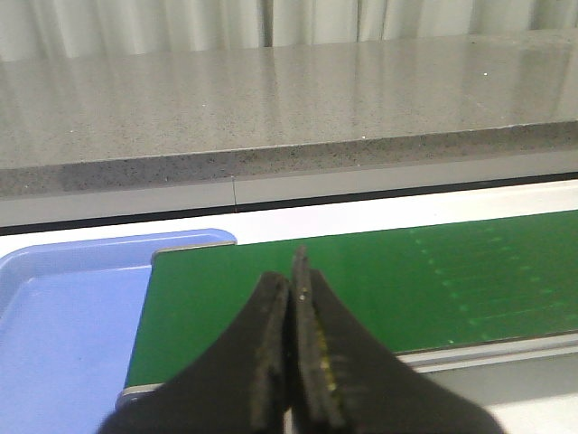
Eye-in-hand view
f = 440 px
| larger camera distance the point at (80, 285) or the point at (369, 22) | the point at (369, 22) |
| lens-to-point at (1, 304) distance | 44.9 centimeters |
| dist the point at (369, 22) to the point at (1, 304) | 102.0 centimeters |
